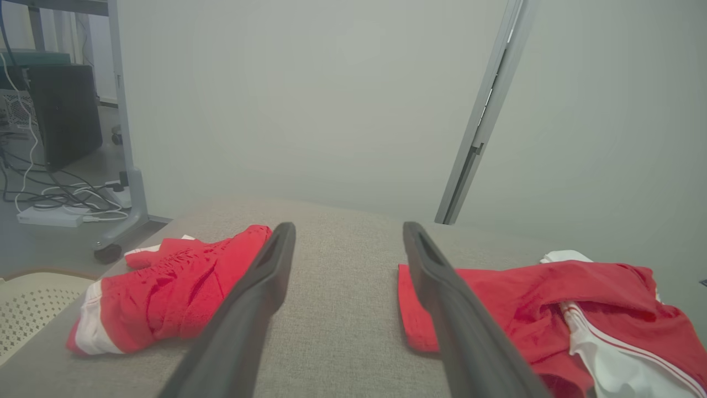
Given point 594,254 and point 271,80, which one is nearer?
point 271,80

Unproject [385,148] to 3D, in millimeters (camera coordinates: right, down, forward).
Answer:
(91, -181, 774)

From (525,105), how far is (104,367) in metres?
0.92

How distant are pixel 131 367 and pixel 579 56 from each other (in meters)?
1.01

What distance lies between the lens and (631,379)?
0.25 m

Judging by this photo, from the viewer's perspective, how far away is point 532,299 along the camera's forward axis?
0.929ft

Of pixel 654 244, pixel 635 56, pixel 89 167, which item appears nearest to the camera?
pixel 635 56

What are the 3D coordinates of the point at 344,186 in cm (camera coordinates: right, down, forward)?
(-2.8, -7.7, 82.8)

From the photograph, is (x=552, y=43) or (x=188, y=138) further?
(x=188, y=138)

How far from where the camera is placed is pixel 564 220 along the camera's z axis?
2.771 ft

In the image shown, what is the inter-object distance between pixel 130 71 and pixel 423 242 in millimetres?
970

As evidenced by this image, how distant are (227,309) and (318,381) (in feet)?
0.59

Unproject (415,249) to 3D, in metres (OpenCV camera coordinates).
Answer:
(0.020, 0.012, 0.089)

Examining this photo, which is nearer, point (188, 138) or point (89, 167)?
point (188, 138)

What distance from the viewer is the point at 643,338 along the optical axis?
0.28 meters

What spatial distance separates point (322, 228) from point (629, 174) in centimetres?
94.2

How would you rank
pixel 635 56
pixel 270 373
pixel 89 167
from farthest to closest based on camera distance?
pixel 89 167
pixel 635 56
pixel 270 373

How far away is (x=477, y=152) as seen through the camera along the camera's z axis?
2.543ft

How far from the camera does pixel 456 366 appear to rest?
0.201 feet

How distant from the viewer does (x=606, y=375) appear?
0.783 feet

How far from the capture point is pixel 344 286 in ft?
1.01

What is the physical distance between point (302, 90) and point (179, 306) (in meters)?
0.65

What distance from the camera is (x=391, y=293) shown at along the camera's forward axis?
0.31 metres
